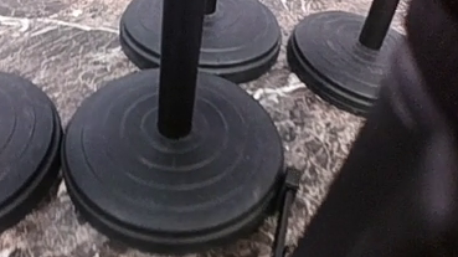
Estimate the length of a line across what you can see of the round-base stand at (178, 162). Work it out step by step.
Actual span ≈ 10.4 cm
Endpoints: (64, 155), (283, 170)
Apparent span = sqrt((283 - 64)^2 + (170 - 155)^2) = 220 px
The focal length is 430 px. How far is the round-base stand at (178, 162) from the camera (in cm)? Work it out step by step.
Depth = focal length * actual span / apparent span = 430 * 10.4 / 220 = 20.3 cm
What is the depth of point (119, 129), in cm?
20.3
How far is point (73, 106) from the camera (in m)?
0.238
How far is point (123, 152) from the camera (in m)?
0.195
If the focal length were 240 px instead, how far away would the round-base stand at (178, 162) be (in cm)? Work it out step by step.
Depth = focal length * actual span / apparent span = 240 * 10.4 / 220 = 11.3 cm
